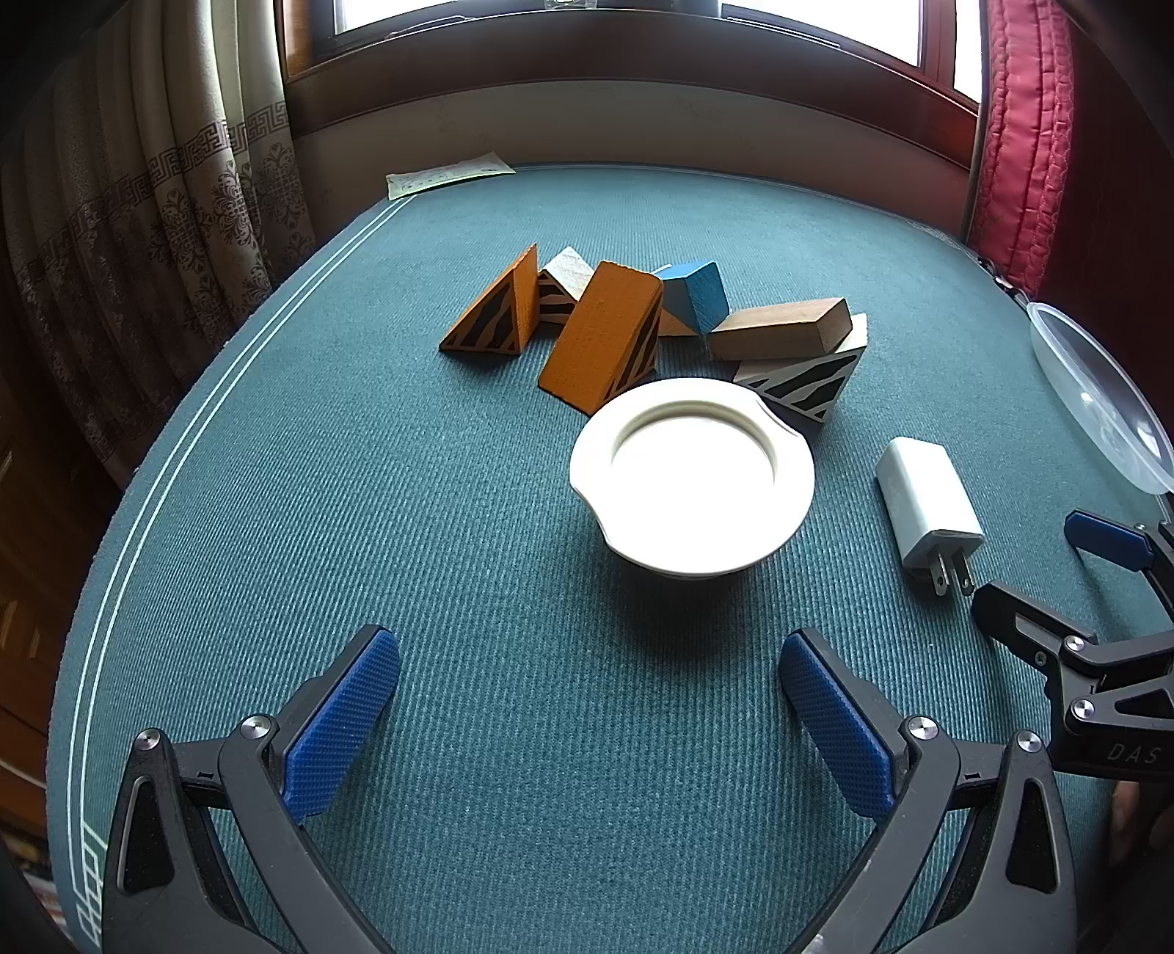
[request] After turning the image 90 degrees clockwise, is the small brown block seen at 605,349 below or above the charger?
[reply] Above.
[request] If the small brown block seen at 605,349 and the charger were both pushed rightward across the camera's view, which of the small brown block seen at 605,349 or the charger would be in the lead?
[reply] The charger.
